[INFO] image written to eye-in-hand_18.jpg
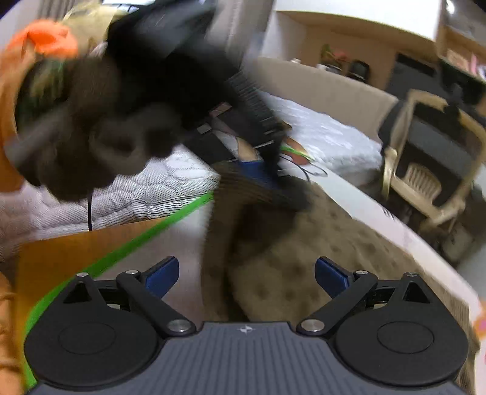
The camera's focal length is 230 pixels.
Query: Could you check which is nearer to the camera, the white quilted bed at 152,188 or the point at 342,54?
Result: the white quilted bed at 152,188
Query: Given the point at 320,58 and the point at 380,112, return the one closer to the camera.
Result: the point at 380,112
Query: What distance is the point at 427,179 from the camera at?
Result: 79.0 cm
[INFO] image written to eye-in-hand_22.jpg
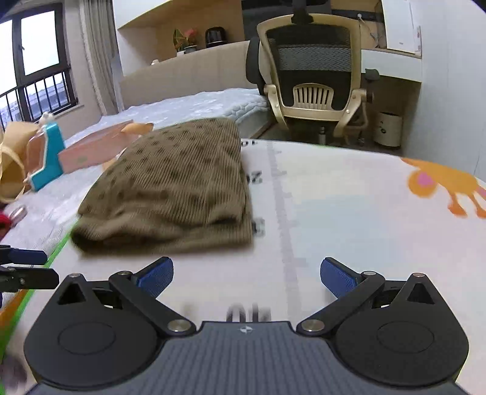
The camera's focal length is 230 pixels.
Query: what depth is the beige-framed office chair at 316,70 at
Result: 85.6 cm
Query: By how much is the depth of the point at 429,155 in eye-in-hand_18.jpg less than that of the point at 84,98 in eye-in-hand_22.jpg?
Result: 110.9 cm
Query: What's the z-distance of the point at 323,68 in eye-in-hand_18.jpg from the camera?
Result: 156.4 cm
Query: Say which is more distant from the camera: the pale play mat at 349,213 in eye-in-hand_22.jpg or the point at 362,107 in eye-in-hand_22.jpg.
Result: the point at 362,107 in eye-in-hand_22.jpg
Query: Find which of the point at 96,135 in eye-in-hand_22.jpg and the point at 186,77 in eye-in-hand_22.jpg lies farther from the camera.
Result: the point at 186,77 in eye-in-hand_22.jpg
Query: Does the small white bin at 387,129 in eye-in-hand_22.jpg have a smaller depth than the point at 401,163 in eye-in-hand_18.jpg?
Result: no
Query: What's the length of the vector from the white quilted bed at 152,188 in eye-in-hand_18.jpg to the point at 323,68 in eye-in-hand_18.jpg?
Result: 187.1 cm
